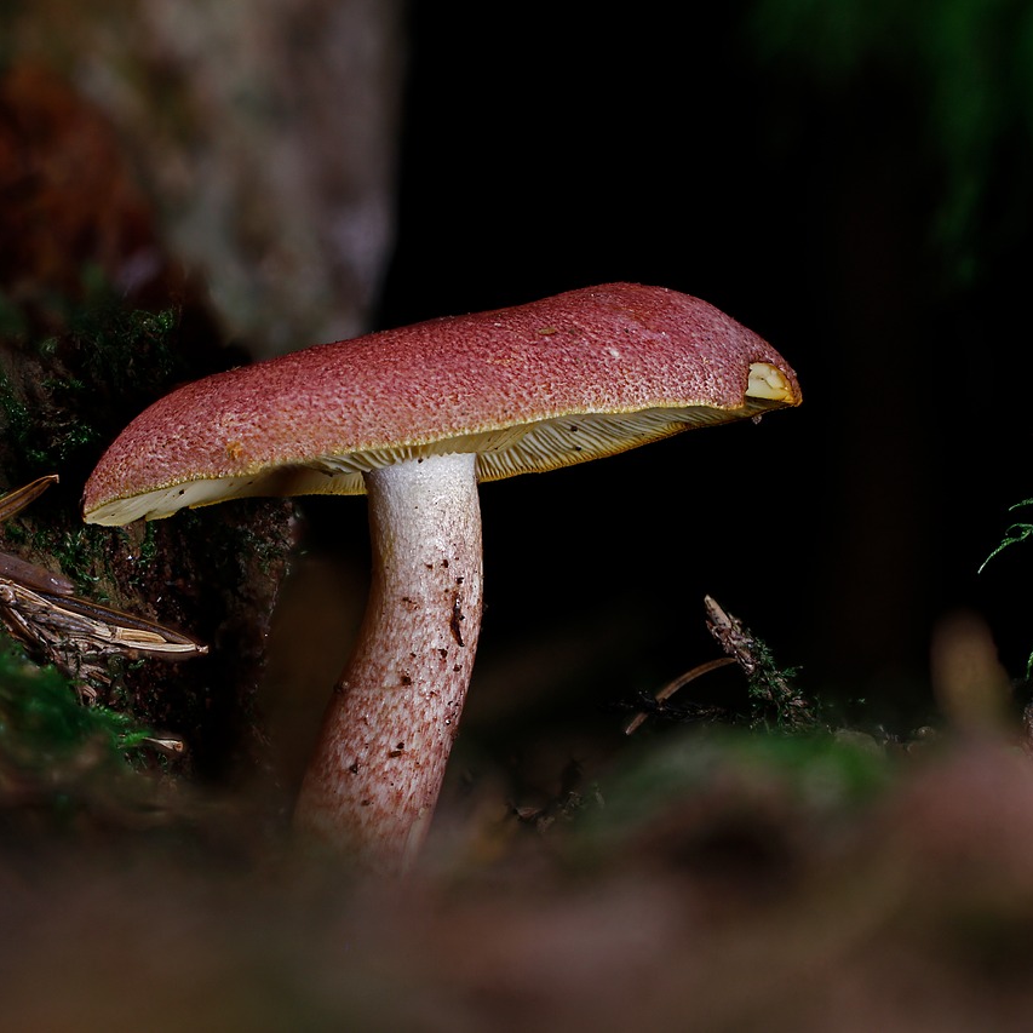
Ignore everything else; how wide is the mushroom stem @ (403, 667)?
1.4 cm
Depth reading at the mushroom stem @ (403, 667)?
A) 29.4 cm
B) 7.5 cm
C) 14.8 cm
C)
